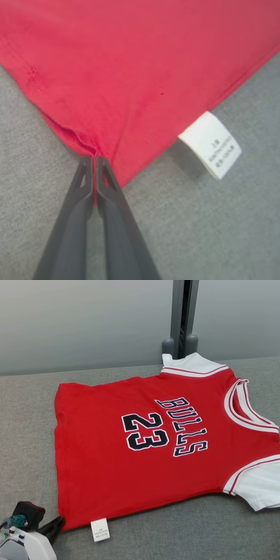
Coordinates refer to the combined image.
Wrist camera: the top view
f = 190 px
Q1. Please report the distance between the lens and the white care label at <210, 144>. Give it in mm. Digits only.
A1. 111

Q2. Distance of the point at <6, 43> from the lens, in mm? Digits only.
A2. 133

Q3. Quick one: the point at <279, 70> or the point at <93, 85>, which is farther out from the camera?
A3. point at <279, 70>

Q4. Need depth of the point at <38, 167> from the camera. Give it in mm. Digits only.
A4. 113

Q5. What's the spatial distance between the point at <38, 167> and the white care label at <210, 144>, in mm? Digits only.
A5. 100

Q6. Is the point at <138, 177> at less than 56 millimeters from the camera?
A6. no

